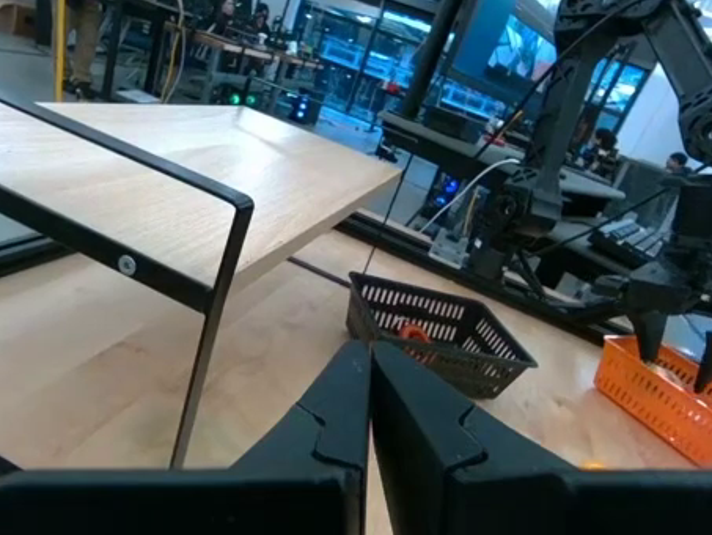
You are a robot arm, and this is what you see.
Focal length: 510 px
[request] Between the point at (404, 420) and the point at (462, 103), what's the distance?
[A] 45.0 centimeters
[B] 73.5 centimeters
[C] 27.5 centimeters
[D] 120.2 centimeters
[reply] D
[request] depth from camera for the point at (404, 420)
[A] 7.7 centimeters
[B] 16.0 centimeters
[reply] A
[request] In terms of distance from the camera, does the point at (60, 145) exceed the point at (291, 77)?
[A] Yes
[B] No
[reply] B
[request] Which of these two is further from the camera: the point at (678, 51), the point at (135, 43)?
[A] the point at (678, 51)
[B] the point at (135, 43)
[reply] B
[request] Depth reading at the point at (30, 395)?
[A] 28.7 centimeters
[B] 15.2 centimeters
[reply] A
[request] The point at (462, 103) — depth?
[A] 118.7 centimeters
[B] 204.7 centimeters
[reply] A
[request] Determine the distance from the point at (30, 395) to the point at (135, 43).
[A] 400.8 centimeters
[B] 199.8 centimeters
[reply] A
